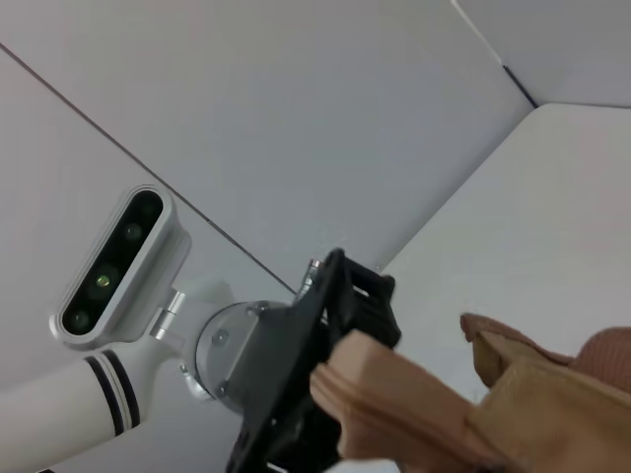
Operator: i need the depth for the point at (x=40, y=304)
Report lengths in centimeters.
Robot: 71.3
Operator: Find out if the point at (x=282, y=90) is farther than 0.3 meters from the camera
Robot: Yes
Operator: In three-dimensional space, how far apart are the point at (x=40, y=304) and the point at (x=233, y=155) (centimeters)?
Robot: 28.8
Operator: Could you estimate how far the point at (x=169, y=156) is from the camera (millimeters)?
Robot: 714
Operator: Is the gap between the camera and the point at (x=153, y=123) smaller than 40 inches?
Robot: Yes
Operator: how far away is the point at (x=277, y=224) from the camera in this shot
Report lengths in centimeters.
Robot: 77.2
